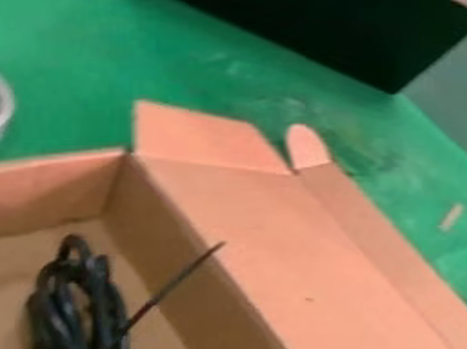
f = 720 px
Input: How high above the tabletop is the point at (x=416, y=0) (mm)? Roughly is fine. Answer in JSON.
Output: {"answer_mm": 129}
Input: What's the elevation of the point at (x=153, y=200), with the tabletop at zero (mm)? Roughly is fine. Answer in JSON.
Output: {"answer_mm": 42}
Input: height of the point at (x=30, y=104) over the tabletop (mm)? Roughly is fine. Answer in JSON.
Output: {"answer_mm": 0}
